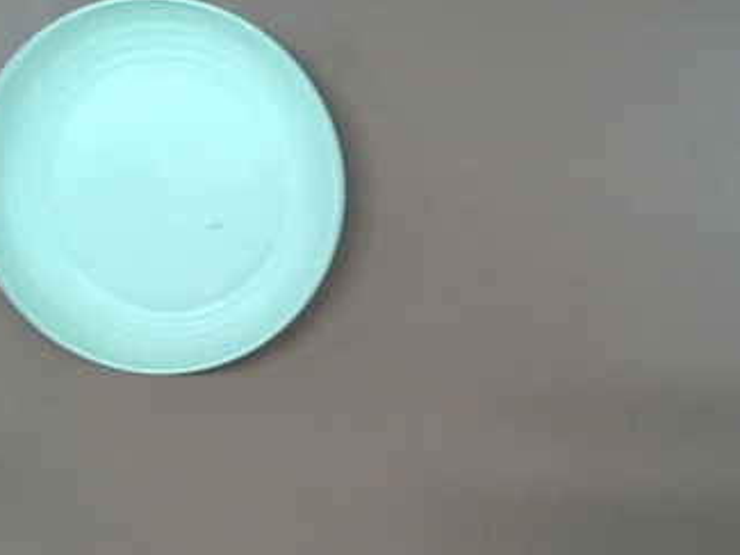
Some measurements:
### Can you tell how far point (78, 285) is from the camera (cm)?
55.2 cm.

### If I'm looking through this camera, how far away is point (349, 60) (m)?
0.544 m.

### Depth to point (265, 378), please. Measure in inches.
22.3 in.

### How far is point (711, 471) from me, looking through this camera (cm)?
56.8 cm.

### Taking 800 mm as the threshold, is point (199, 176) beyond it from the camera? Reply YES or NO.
NO.

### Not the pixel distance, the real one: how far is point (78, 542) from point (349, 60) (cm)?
36.4 cm.

